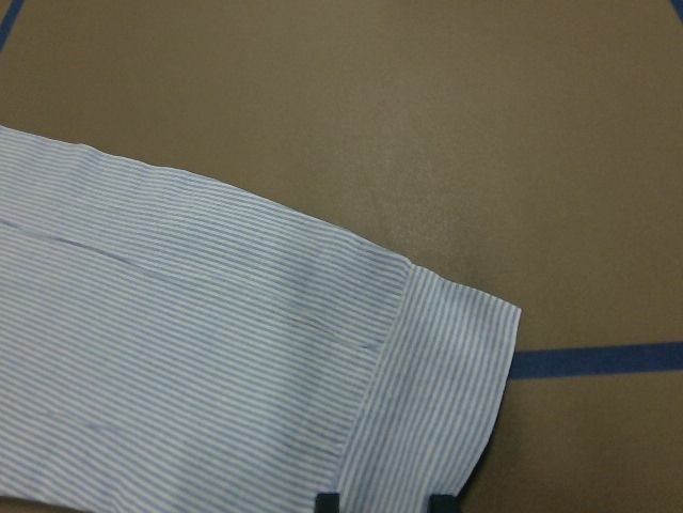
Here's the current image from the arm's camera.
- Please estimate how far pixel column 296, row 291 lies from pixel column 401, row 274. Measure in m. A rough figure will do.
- 0.04 metres
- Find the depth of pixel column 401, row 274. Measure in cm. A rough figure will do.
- 20 centimetres
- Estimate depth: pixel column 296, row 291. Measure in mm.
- 204 millimetres
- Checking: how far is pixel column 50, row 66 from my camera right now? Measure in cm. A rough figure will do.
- 30 centimetres
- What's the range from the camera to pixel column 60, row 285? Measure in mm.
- 220 millimetres
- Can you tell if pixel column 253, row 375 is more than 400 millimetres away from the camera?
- nope
